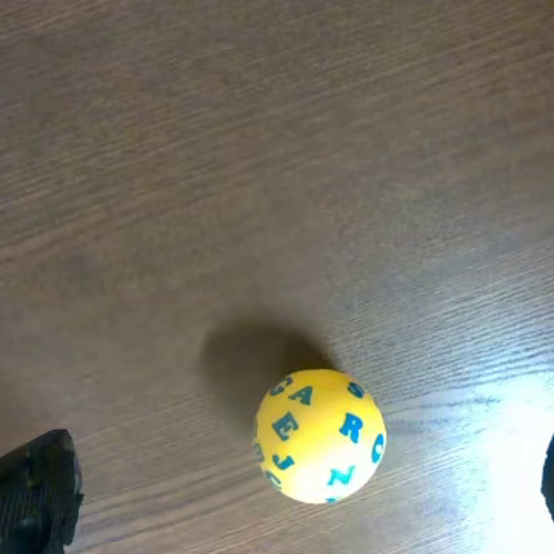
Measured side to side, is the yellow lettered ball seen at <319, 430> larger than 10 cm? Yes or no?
No
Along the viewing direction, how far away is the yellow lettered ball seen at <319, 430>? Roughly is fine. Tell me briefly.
Roughly 23 cm from the viewpoint.
